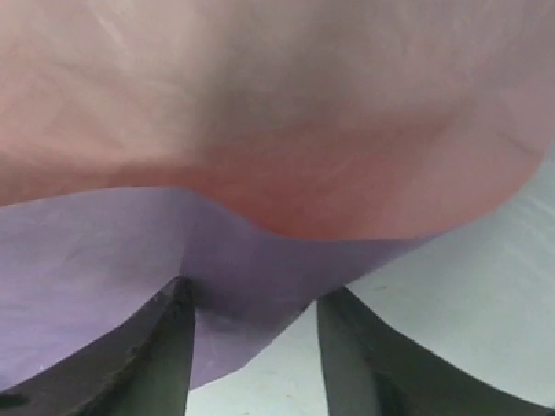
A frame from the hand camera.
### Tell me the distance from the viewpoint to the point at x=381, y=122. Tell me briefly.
The estimated depth of the point at x=381, y=122 from the camera is 119 millimetres.

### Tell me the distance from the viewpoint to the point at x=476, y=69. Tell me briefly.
The estimated depth of the point at x=476, y=69 from the camera is 107 millimetres.

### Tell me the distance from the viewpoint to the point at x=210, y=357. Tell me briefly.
The estimated depth of the point at x=210, y=357 from the camera is 179 millimetres.

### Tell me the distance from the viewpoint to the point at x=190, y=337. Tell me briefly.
The estimated depth of the point at x=190, y=337 from the camera is 139 millimetres.

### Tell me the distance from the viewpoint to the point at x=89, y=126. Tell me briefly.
The estimated depth of the point at x=89, y=126 from the camera is 154 millimetres.

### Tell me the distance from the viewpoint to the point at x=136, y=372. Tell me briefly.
The estimated depth of the point at x=136, y=372 from the camera is 87 millimetres.

